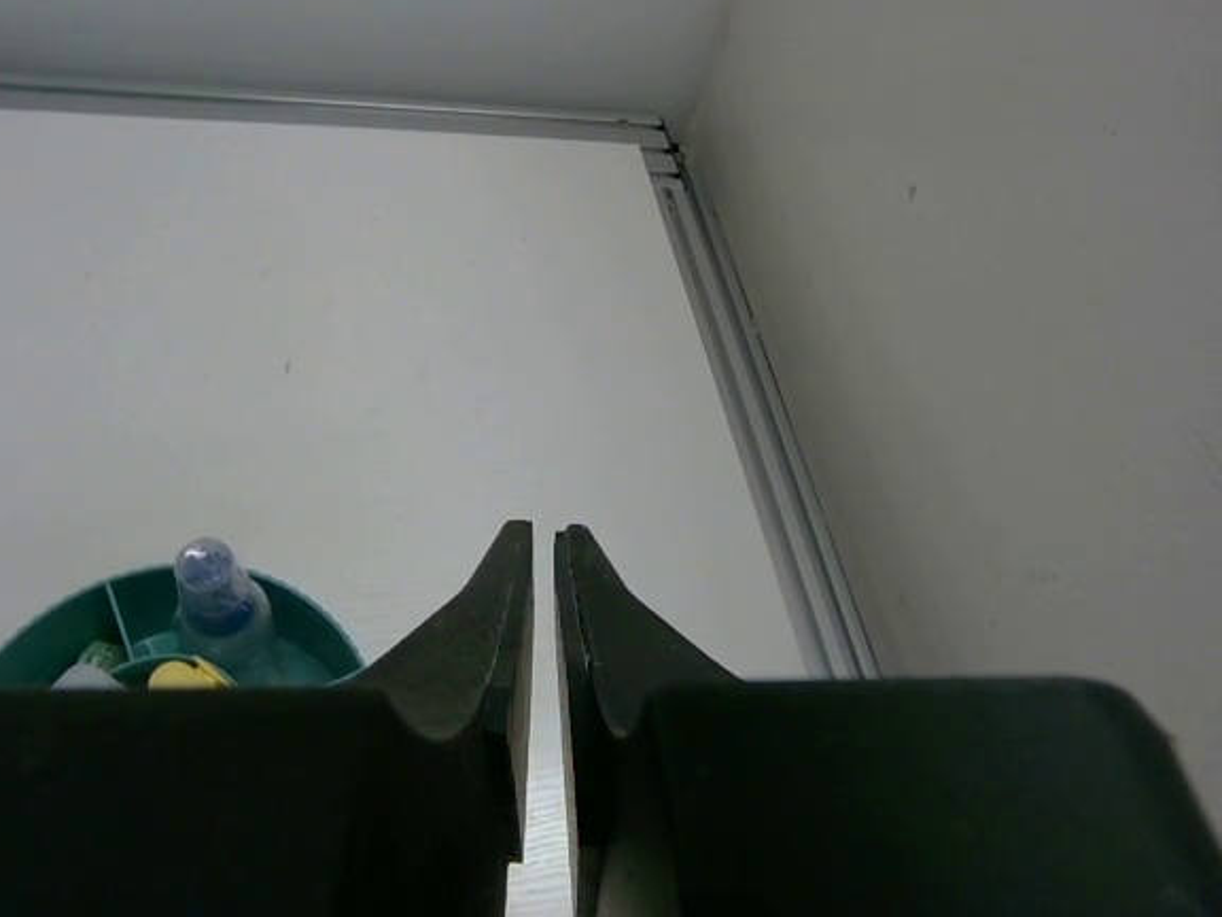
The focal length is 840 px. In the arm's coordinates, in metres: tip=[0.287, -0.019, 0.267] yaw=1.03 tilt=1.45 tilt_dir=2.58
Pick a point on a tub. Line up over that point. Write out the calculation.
Tub: at (56, 631)
Spot straight below the gripper: (431, 806)
Error right in the picture ≈ -0.151 m
Error up in the picture ≈ 0.044 m
Picture right, in the arm's axes = (cos(yaw), sin(yaw)) = (cos(1.03), sin(1.03)) = (0.515, 0.857)
Picture up, in the arm's axes = (-sin(yaw), cos(yaw)) = (-0.857, 0.515)
Move = error right × picture right + error up × picture up = -0.151 × (0.515, 0.857) + 0.044 × (-0.857, 0.515) = (-0.115, -0.107) m
Goal = tip + move = (0.287, -0.019) + (-0.115, -0.107) = (0.172, -0.126) m
Length of the move = √((-0.115)² + (-0.107)²) = 0.157 m
Lined up before moving (within 0.02 m)? 0.157 ≥ 0.02, so no
